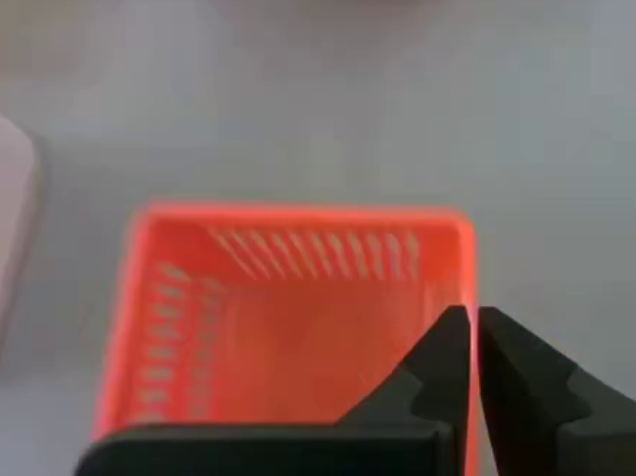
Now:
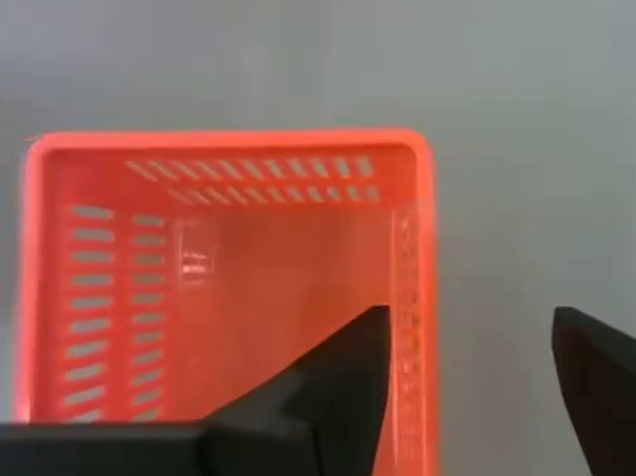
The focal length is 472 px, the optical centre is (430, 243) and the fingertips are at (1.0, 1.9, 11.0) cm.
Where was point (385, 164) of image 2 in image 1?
[431, 242]
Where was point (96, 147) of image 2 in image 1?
[194, 216]
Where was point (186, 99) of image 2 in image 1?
[249, 181]
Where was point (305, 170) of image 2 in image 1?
[362, 246]
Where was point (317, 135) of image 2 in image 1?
[379, 214]
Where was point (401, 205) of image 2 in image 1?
[435, 281]
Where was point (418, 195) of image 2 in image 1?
[461, 273]
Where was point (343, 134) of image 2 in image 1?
[402, 213]
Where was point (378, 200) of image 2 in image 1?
[416, 279]
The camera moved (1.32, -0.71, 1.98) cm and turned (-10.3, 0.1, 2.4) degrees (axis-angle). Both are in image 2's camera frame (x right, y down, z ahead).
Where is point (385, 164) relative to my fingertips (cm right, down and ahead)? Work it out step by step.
Same point in image 1: (431, 242)
Lens distortion: small
With the camera's turn undone = (431, 242) rotated by (10.3, -0.1, -2.4) degrees = (428, 156)
Disparity in x = 428 − 385 = 43 px
Pixels from centre = 428 − 430 = -2 px
Depth = (focal length × move right − pixels from centre × move ahead) / disparity = (472 × 1.32 − (-2) × 1.98) / 43 = (623.04 − (-3.96)) / 43 = 627 / 43 = 14.6 cm
Right of the camera = (x − centre x) × depth / focal length = (385 − 430) × 14.6 / 472 = -1.4 cm
Down from the camera = (y − centre y) × depth / focal length = (164 − 243) × 14.6 / 472 = -2.4 cm
From the fingertips = (right, down, depth) − fingertips = (-1.4, -2.4, 14.6) − (1.0, 1.9, 11.0) = (-2.4, -4.3, 3.6) cm
If I closed now, would that point be between the fingertips? no
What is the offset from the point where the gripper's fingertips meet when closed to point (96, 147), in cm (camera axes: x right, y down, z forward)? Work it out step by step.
Same point in image 1: (194, 216)
Lens distortion: small
With the camera's turn undone = (194, 216) rotated by (10.3, -0.1, -2.4) degrees = (184, 139)
Disparity in x = 184 − 96 = 88 px
Pixels from centre = 184 − 430 = -246 px
Depth = (focal length × move right − pixels from centre × move ahead) / disparity = (472 × 1.32 − (-246) × 1.98) / 88 = (623.04 − (-487.08)) / 88 = 1110.12 / 88 = 12.6 cm
Right of the camera ≈ -9.1 cm
Down from the camera ≈ -2.6 cm
From the fingertips = (right, down, depth) − fingertips = (-9.1, -2.6, 12.6) − (1.0, 1.9, 11.0) = (-10.1, -4.5, 1.6) cm
If I closed now, would that point be between the fingertips? no
